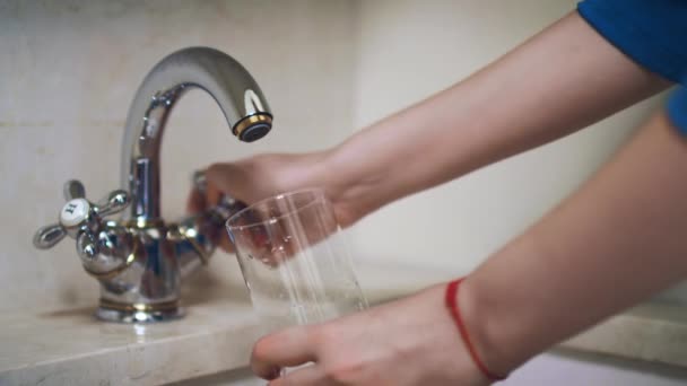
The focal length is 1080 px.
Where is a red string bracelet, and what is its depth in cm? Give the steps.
Location: (464, 330)
Opposite edges: (446, 286), (489, 379)
Span in pixels = √((489 − 446)² + (379 − 286)²) = 102 px
True span ≈ 5.6 cm
Distance from the camera = focal length × true span ÷ span in pixels = 1080 × 5.6 ÷ 102 = 59.3 cm
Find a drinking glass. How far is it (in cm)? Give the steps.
Location: (295, 260)
Opposite edges: (261, 201), (329, 318)
Span in pixels = √((329 − 261)² + (318 − 201)²) = 135 px
True span ≈ 8.5 cm
Distance from the camera = focal length × true span ÷ span in pixels = 1080 × 8.5 ÷ 135 = 68.0 cm
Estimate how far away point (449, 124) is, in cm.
75.8
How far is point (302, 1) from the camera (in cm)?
98.5
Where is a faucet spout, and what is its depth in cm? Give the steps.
Location: (159, 106)
Opposite edges: (123, 217), (236, 61)
Span in pixels = √((236 − 123)² + (217 − 61)²) = 193 px
True span ≈ 13.4 cm
Distance from the camera = focal length × true span ÷ span in pixels = 1080 × 13.4 ÷ 193 = 75.0 cm
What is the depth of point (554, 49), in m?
0.714
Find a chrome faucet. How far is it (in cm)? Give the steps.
Location: (140, 228)
Opposite edges: (102, 318), (219, 52)
Span in pixels = √((219 − 102)² + (318 − 52)²) = 291 px
True span ≈ 20.9 cm
Distance from the camera = focal length × true span ÷ span in pixels = 1080 × 20.9 ÷ 291 = 77.6 cm
